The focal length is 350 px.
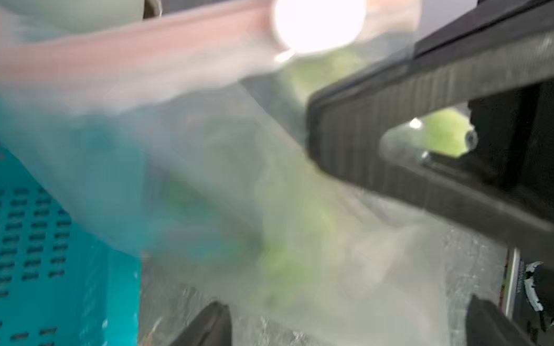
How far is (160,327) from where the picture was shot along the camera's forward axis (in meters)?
0.32

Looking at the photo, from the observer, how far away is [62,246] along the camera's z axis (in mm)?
325

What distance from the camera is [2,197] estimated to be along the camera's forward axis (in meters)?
0.33

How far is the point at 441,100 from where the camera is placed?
0.202 feet

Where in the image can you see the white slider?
(317, 1)

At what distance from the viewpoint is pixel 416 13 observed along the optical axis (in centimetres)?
6.4

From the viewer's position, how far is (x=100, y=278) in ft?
0.81

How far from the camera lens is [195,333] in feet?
0.29

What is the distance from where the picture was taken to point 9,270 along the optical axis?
0.31 meters
